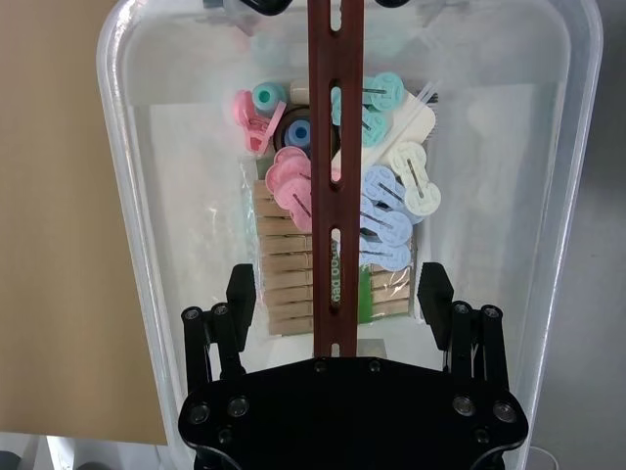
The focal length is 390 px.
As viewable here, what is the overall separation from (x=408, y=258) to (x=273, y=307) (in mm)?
123

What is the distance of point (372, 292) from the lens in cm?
33.2

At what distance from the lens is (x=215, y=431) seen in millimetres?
102

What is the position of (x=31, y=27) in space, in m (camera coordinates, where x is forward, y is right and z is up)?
(0.328, -0.241, 0.179)

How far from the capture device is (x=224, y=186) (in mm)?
340

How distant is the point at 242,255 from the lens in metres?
0.37

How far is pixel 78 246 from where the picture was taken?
400 mm

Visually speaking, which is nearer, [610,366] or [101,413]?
[101,413]

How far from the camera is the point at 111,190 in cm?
37.6

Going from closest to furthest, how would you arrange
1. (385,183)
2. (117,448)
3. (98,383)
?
(385,183)
(98,383)
(117,448)

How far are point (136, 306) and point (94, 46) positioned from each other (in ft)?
0.85

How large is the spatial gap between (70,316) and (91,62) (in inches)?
10.73

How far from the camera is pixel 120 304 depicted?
41.9 centimetres

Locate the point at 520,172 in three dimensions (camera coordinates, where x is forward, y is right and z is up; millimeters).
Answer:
(312, 172, 51)

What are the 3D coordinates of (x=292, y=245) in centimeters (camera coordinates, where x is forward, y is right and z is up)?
(31.8, -1.5, -0.8)

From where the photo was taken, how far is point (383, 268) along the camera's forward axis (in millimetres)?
326

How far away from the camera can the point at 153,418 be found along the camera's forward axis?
463 mm

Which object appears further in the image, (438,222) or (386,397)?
(438,222)

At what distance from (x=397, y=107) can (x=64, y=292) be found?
396 mm

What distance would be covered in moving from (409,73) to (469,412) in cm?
25.5

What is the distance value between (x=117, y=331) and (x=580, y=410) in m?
1.14

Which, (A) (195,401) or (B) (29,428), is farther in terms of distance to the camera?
(B) (29,428)

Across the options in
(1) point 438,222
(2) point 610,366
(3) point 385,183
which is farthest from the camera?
(2) point 610,366
